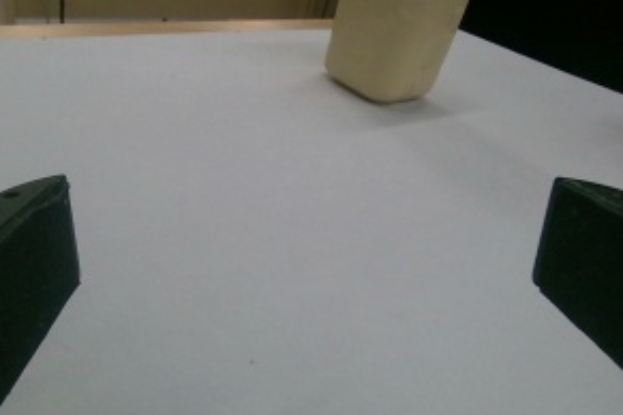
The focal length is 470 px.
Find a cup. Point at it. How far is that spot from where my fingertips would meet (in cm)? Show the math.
Where the fingertips would meet: pixel (298, 194), depth ≈ 11.2 cm
Cup: pixel (397, 24), depth ≈ 35.8 cm
Ahead = object depth − fingertip depth = 35.8 − 11.2 = 24.6 cm
Right of the fingertips ≈ 9.8 cm
Down from the fingertips ≈ -12.7 cm
Straight-line distance = √(ahead² + right² + down²) = √(24.6² + 9.8² + (-12.7)²) = 29.4 cm
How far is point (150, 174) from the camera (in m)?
0.261
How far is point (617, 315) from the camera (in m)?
0.077
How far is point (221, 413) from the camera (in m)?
0.159
